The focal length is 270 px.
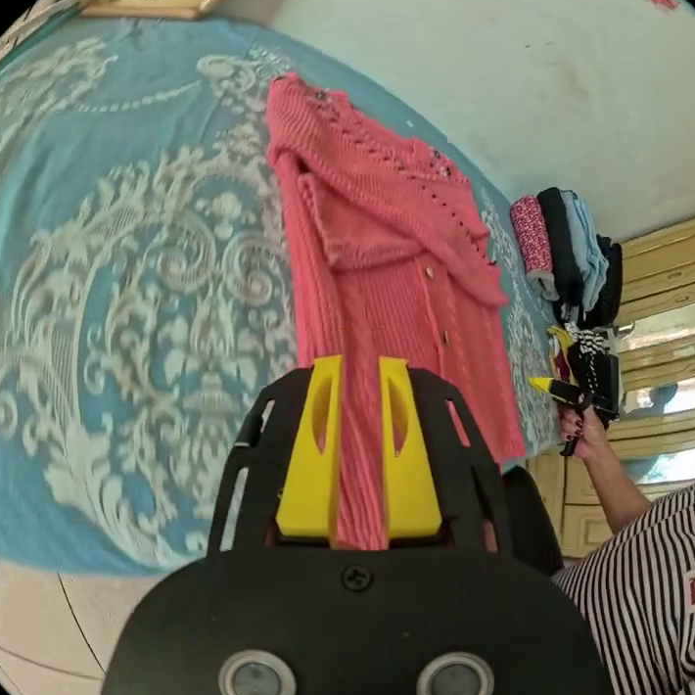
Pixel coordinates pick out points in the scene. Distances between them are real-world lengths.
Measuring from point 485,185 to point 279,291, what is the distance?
99.6cm

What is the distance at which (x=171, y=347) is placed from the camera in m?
0.206

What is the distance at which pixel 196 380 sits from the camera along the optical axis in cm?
21.1

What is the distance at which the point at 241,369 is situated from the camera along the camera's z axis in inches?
9.31

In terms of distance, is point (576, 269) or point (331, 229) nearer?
point (331, 229)

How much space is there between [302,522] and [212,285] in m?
0.238

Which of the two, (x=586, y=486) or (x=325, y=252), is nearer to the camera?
(x=325, y=252)

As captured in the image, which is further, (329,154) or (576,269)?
(576,269)

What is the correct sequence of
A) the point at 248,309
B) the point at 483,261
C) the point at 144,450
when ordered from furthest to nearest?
the point at 483,261 > the point at 248,309 > the point at 144,450

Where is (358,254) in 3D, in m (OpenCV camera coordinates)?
(0.013, -0.110, 0.315)

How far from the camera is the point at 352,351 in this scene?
29.6cm

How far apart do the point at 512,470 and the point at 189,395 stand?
0.647 meters

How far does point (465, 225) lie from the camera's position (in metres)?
0.532

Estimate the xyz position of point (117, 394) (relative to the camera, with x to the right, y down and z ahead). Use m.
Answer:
(-0.180, 0.033, 0.168)

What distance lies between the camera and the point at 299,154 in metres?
0.289

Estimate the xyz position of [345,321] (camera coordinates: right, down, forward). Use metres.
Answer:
(-0.003, -0.028, 0.298)

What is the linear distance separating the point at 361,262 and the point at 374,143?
324mm

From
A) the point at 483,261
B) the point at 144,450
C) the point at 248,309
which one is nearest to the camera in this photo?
the point at 144,450

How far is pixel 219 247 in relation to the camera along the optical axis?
253mm

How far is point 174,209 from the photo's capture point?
0.755ft

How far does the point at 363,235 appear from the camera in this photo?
33.3cm

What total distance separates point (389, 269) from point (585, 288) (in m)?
0.945

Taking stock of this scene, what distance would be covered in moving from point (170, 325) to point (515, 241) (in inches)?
44.28
